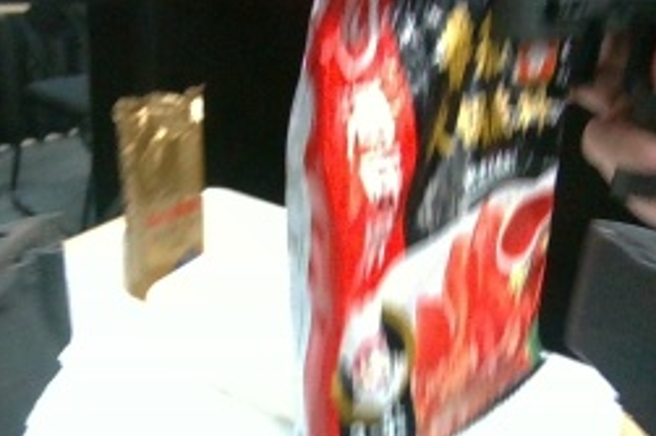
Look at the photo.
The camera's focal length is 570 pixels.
the brown pouch at <160, 118> actual length	0.142 m.
depth to the brown pouch at <160, 118>	0.412 m.
